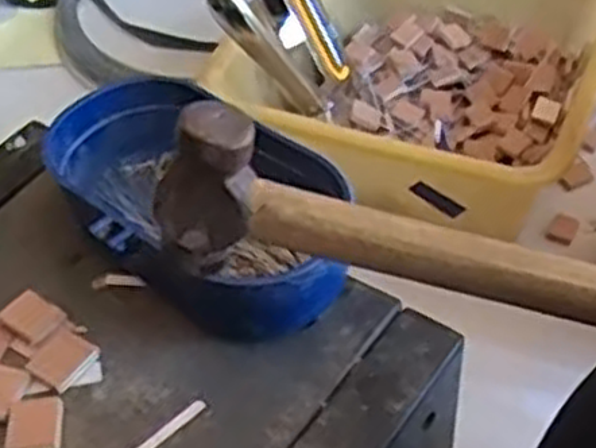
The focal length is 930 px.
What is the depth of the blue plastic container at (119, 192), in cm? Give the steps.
Edge pixels: (51, 122), (343, 288)
Real size ≈ 15.5 cm
Size in the image = √((343 - 51)² + (288 - 122)²) = 336 px
Depth = focal length × real size / size in the image = 930 × 15.5 / 336 = 42.9 cm
